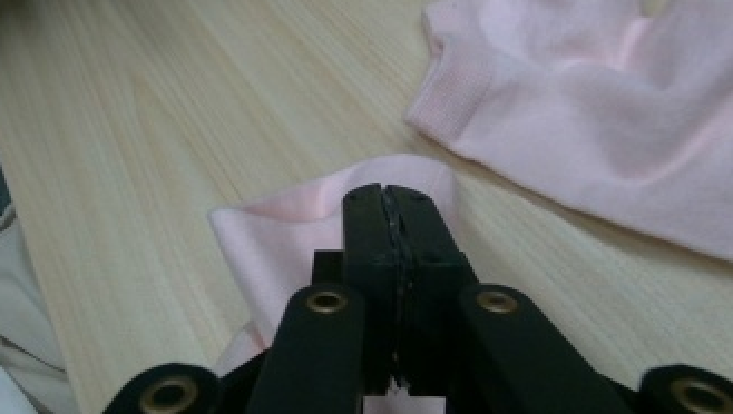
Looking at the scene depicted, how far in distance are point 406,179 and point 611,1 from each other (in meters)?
0.09

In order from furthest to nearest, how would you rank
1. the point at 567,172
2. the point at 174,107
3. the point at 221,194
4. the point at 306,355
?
1. the point at 174,107
2. the point at 221,194
3. the point at 567,172
4. the point at 306,355

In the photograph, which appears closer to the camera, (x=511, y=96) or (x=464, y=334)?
(x=464, y=334)

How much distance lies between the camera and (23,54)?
0.740ft

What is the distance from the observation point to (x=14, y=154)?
200mm

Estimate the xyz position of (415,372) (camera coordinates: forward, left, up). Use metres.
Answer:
(0.081, -0.008, -0.027)

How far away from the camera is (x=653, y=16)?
171mm

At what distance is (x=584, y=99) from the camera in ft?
0.50

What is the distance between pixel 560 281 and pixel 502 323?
0.266ft

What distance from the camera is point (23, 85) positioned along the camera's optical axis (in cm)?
21.6

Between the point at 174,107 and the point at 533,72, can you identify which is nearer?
the point at 533,72

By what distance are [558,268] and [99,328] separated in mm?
149

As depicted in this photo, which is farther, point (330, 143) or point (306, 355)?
point (330, 143)

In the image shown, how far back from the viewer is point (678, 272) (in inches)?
5.38

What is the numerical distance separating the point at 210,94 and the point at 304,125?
46mm

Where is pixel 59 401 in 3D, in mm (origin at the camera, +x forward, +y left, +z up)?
(217, 143, -91)

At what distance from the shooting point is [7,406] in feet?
0.69

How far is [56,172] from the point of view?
0.19m

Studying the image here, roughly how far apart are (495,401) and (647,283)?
0.321 feet

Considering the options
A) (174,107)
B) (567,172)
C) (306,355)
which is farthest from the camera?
(174,107)

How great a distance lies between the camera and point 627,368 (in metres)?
0.13

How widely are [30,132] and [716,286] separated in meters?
0.26

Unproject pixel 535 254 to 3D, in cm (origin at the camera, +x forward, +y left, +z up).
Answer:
(14.5, -4.9, -1.4)
